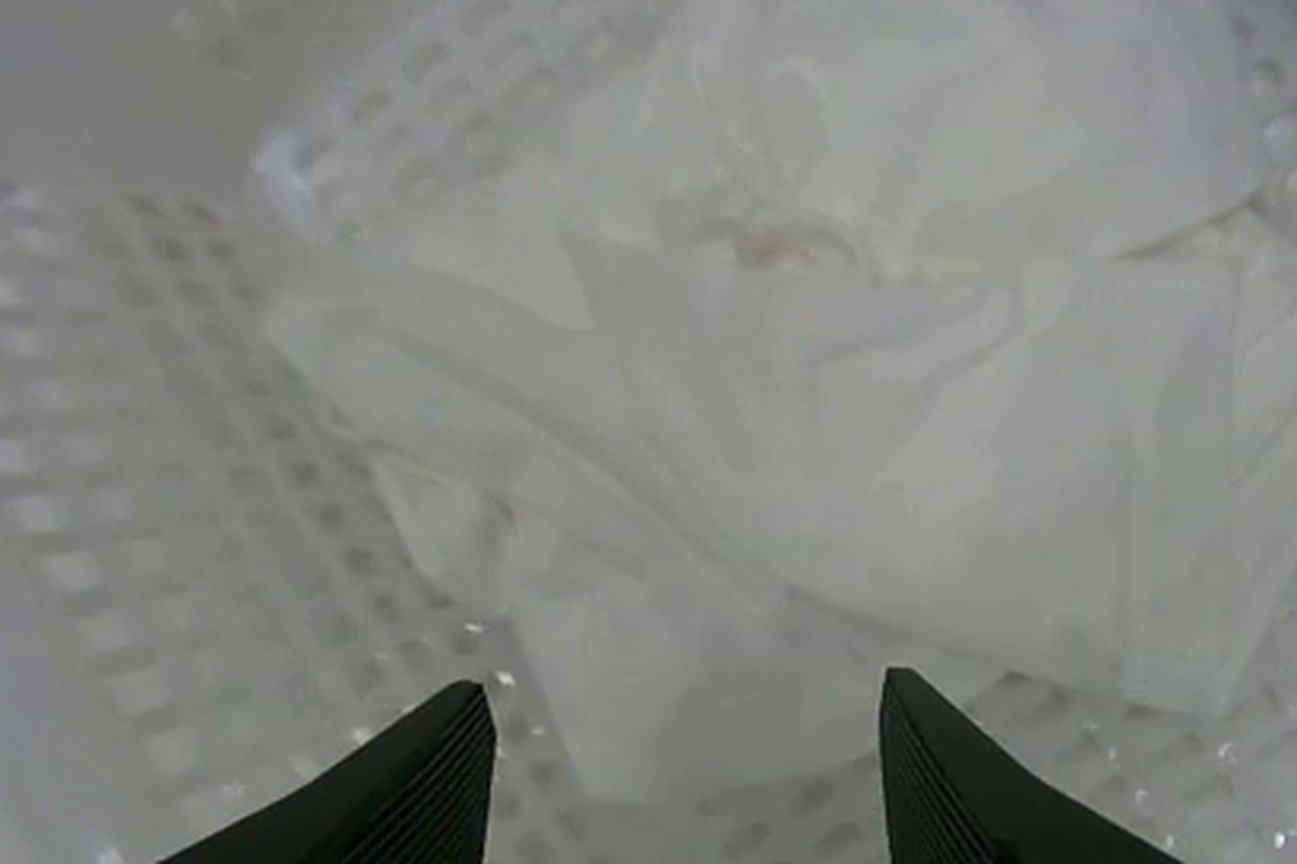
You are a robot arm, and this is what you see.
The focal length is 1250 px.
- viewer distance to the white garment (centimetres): 24
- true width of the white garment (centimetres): 17
